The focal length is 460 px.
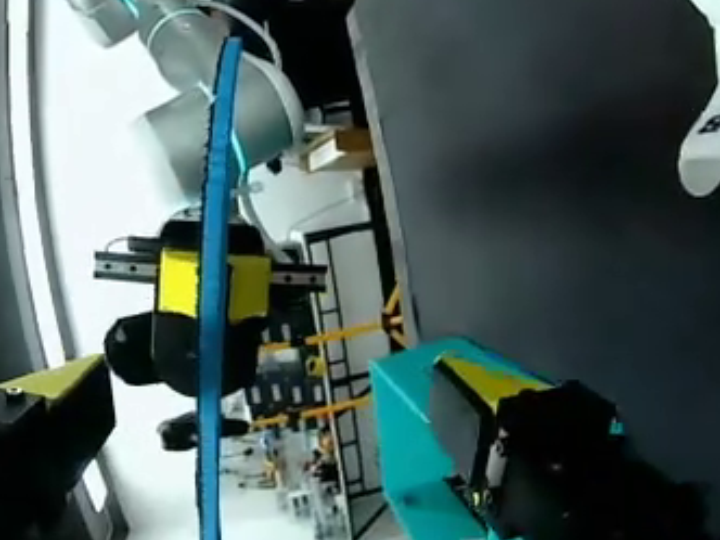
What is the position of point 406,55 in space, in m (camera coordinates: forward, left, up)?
(0.703, -0.088, 0.351)

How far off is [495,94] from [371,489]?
3.766 metres

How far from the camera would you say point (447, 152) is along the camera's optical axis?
26.02 inches

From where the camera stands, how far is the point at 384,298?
3369mm

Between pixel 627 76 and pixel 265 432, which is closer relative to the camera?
pixel 627 76

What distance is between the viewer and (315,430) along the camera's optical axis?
9.846ft

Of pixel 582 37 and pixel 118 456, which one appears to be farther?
pixel 118 456

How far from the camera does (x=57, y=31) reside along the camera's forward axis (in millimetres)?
2518

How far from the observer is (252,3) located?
1.867m

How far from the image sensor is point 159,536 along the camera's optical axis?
319.2 centimetres

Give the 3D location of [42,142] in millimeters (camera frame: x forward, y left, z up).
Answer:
(2619, 2266, 860)

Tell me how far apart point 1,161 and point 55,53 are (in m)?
0.975

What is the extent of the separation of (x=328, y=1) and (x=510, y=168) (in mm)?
1871

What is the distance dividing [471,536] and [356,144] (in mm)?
2247

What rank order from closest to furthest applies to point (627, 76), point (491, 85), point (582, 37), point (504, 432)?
point (504, 432) → point (627, 76) → point (582, 37) → point (491, 85)

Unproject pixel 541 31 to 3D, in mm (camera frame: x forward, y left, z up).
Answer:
(388, -192, 224)

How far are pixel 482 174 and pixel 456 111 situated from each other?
3.91 inches

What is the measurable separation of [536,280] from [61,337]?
326.0 cm

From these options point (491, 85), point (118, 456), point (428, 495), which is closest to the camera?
point (491, 85)

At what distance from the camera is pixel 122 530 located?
3.169 meters

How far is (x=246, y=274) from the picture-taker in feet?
0.663

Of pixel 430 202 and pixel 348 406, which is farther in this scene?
pixel 348 406

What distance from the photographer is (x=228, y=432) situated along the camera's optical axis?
245.7cm
